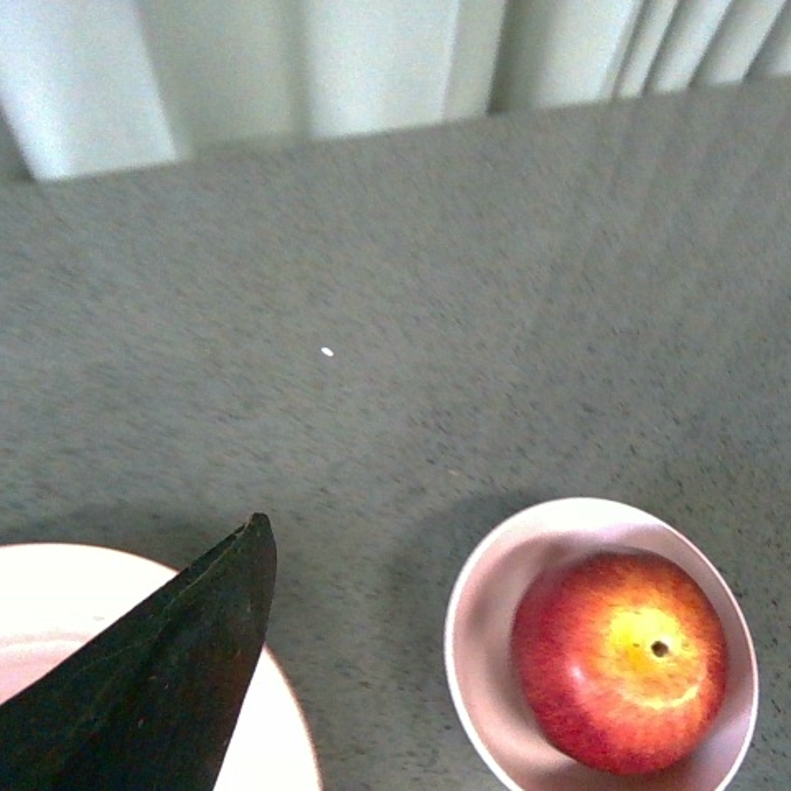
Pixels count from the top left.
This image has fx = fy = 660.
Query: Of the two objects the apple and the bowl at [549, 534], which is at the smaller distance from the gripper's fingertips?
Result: The apple
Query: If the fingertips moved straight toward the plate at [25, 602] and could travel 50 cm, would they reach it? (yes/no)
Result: Yes
